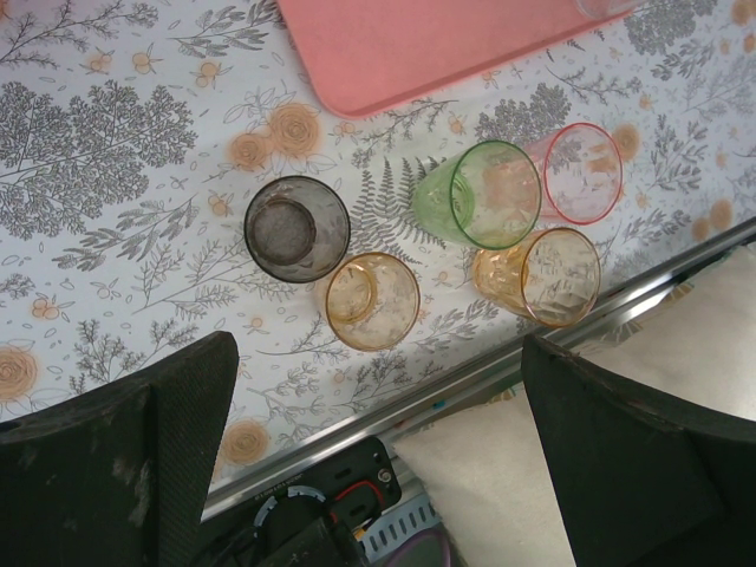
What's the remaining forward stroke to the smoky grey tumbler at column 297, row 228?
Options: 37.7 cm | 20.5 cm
20.5 cm
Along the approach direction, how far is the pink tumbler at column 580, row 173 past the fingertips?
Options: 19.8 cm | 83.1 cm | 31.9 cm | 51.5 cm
31.9 cm
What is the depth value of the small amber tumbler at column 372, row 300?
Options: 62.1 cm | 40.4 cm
40.4 cm
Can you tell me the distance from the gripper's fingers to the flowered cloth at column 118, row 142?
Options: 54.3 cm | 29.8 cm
29.8 cm
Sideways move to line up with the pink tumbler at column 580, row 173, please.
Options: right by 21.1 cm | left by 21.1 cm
right by 21.1 cm
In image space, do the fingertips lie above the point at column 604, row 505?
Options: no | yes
yes
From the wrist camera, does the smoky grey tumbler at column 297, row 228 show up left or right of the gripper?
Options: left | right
left
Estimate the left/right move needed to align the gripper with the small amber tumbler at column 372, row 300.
Left by 0.4 cm
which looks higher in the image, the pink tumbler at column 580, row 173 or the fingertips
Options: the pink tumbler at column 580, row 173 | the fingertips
the pink tumbler at column 580, row 173
